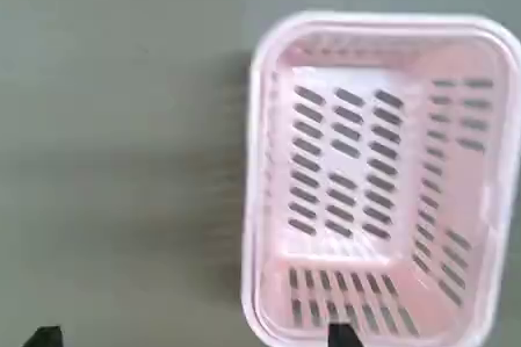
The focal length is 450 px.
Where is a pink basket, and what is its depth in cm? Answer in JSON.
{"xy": [389, 118], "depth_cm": 47.6}
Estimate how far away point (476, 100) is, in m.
0.364
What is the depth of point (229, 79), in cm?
48.7
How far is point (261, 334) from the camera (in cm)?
37.3
